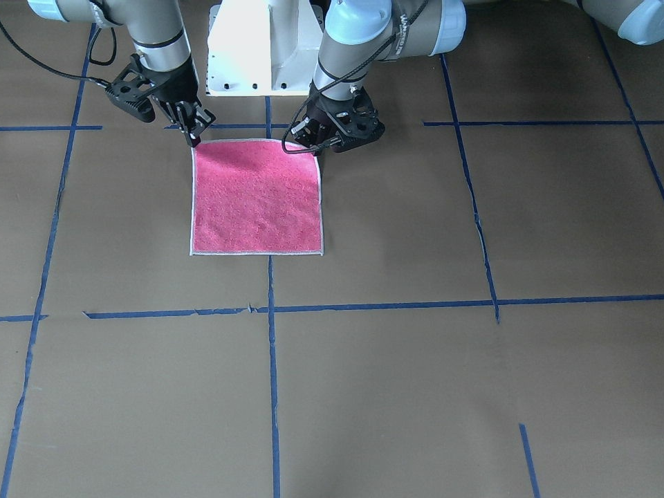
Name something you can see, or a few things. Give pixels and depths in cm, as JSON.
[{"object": "pink towel grey back", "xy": [250, 196], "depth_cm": 92.3}]
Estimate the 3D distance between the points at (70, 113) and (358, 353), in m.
0.75
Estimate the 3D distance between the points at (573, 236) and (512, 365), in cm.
29.7
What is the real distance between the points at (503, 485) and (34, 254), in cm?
86.9
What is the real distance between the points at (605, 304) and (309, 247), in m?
0.55
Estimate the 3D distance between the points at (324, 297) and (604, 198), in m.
0.61
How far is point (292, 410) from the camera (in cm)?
76.8
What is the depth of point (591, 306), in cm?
86.4
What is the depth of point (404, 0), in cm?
62.5
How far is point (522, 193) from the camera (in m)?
0.96
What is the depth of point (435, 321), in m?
0.84
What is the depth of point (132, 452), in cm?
73.2
